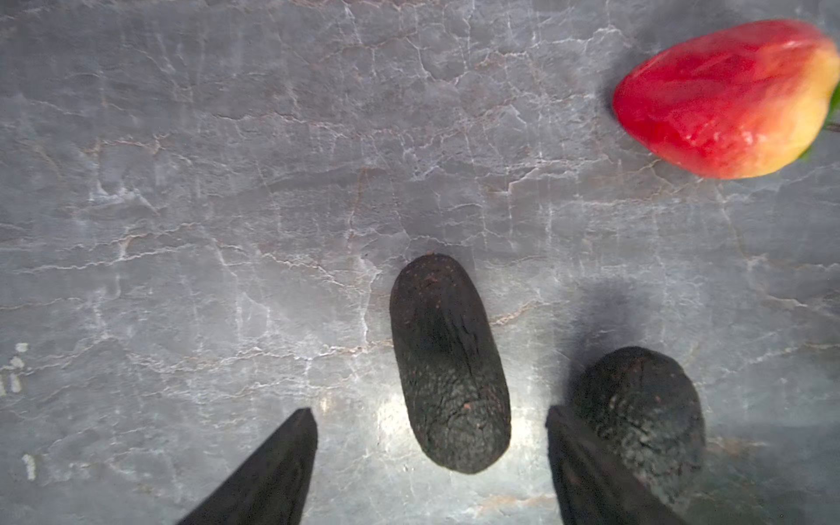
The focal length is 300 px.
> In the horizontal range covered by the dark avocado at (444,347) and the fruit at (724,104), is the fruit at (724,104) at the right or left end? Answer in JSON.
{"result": "right"}
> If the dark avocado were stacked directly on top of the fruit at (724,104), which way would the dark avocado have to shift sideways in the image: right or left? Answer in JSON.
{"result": "right"}
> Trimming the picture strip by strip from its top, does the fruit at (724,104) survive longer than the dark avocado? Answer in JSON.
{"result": "no"}
